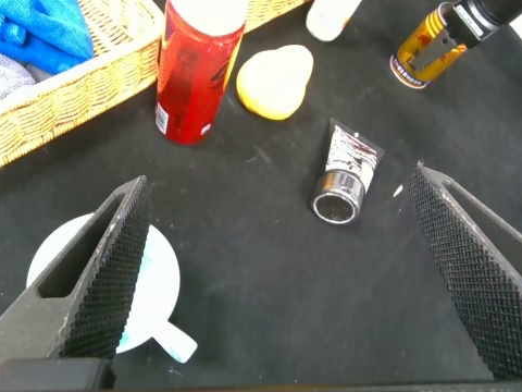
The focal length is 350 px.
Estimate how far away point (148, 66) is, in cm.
33.3
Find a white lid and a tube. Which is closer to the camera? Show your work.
White lid: at (216, 16), depth ≈ 23.4 cm
Tube: at (353, 158), depth ≈ 36.6 cm
Compare the depths: 23.4 < 36.6
Answer: white lid
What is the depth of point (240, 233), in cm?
32.9
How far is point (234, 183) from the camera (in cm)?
34.8
